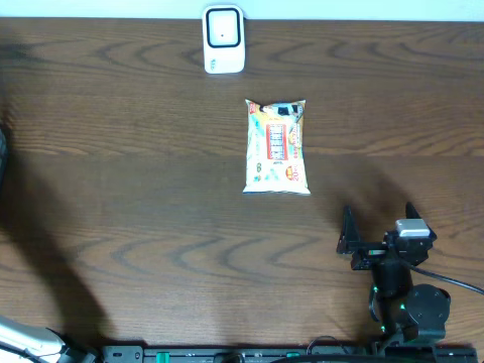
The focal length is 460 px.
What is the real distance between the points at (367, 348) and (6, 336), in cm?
52.1
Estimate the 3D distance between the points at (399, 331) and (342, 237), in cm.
17.0
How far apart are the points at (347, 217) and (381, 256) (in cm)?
8.6
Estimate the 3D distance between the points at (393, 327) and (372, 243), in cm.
12.2
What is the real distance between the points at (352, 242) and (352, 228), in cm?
2.7
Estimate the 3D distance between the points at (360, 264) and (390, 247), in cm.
5.4
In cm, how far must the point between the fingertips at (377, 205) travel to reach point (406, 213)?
5.0
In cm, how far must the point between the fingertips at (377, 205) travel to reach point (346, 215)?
5.6
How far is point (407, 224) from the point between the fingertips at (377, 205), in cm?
5.9
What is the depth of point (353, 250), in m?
0.72
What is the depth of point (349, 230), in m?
0.72
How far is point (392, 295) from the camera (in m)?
0.68
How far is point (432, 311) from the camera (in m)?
0.59
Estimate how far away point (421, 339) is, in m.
0.59
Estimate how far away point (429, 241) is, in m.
0.71
